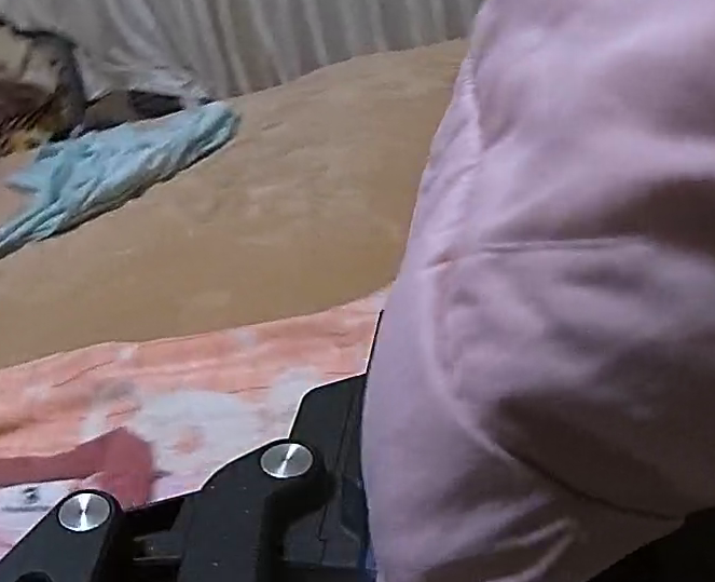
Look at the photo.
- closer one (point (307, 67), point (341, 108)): point (341, 108)
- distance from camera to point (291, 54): 8.4 ft
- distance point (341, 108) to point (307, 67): 4.8 ft
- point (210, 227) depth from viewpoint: 2.9 ft
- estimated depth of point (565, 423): 0.2 ft
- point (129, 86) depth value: 8.0 ft
